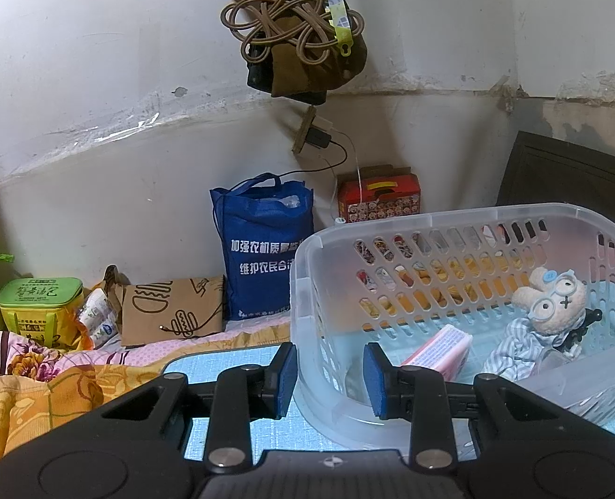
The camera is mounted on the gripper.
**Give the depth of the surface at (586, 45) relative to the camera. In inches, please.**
I'd say 28.3 inches.

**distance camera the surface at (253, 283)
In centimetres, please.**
Somewhere near 91.3 centimetres.

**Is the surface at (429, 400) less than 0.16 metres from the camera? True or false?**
True

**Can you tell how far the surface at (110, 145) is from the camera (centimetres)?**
The depth is 80.4 centimetres.

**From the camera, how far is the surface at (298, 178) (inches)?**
That's 39.3 inches.

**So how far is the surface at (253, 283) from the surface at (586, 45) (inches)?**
Approximately 51.6 inches.

